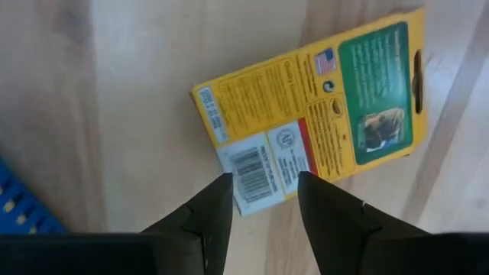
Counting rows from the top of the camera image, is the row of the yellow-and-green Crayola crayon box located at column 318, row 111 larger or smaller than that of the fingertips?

smaller

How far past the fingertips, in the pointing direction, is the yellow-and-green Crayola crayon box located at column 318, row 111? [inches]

0.6

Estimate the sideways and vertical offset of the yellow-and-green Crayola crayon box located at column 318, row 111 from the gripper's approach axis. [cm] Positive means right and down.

(2.3, -2.9)

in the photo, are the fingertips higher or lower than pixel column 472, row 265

higher

